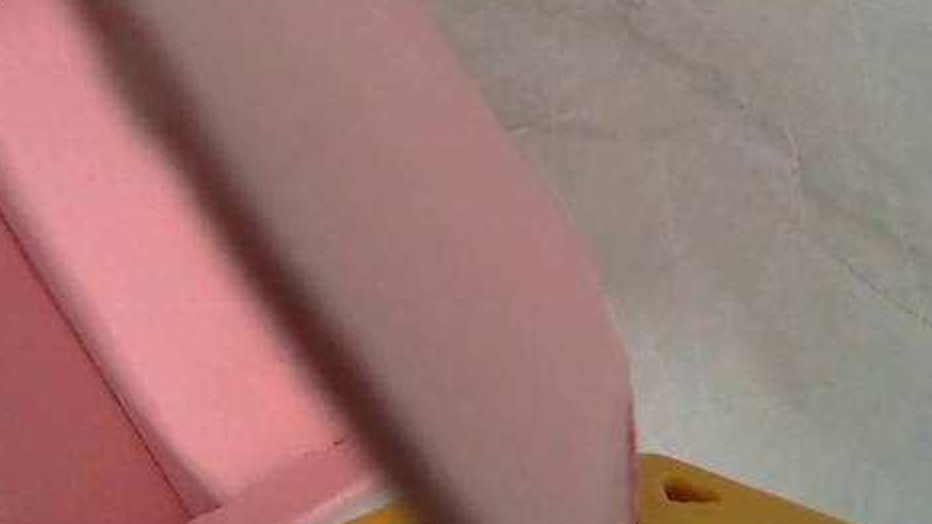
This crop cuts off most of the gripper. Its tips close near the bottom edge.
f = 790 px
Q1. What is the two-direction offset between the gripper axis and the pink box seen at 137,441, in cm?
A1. left 9.6 and down 4.9

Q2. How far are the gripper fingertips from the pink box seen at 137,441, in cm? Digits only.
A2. 12.4

